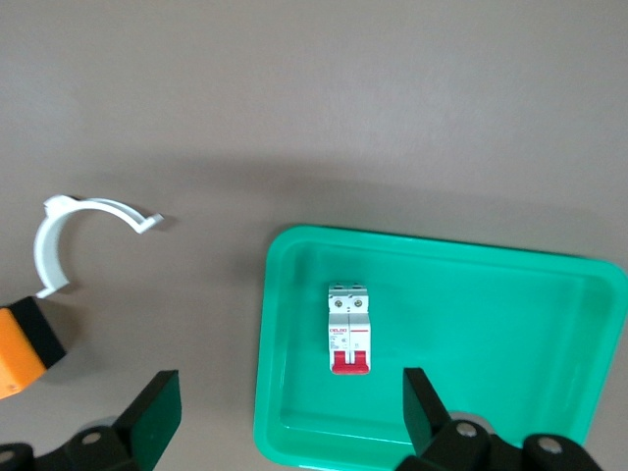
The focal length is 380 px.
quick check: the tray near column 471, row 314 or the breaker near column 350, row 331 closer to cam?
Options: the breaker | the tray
the breaker
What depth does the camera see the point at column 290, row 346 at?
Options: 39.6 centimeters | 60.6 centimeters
39.6 centimeters
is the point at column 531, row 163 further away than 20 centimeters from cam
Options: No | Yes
Yes
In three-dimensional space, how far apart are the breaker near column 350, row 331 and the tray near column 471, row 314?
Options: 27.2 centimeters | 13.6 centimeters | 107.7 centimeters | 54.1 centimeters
13.6 centimeters
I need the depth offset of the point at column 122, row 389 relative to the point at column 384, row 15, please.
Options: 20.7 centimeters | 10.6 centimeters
10.6 centimeters
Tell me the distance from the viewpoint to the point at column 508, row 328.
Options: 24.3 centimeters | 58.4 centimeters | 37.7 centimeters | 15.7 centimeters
37.7 centimeters
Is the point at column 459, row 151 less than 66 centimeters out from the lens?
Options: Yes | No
Yes
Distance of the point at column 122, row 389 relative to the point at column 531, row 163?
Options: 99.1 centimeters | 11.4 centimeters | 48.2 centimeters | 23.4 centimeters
48.2 centimeters
